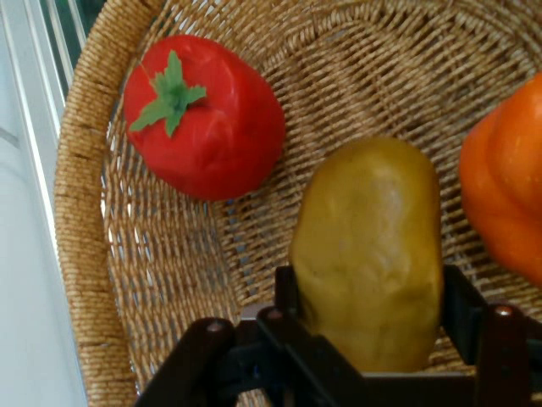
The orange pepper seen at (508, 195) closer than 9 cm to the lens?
no
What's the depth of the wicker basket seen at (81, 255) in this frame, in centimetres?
about 24 cm
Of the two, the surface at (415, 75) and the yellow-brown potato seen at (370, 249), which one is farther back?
the surface at (415, 75)
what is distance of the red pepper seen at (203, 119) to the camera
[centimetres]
about 21 cm
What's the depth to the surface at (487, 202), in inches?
about 7 in
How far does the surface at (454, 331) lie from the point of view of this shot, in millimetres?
about 158 mm
